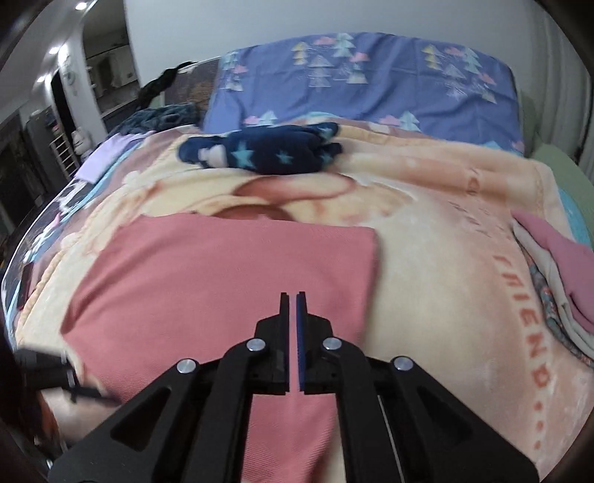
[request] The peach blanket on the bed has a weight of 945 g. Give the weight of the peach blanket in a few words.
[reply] 945 g
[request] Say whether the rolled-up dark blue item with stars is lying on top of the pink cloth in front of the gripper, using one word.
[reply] no
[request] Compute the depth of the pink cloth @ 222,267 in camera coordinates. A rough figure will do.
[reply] 25 cm.
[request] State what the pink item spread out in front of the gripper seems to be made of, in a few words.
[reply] knitted fabric
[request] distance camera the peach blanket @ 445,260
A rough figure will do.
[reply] 21 cm.
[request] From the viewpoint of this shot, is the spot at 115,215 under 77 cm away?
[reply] Yes.
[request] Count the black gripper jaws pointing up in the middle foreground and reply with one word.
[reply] two
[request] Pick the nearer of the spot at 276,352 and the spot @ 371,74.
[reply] The spot at 276,352.
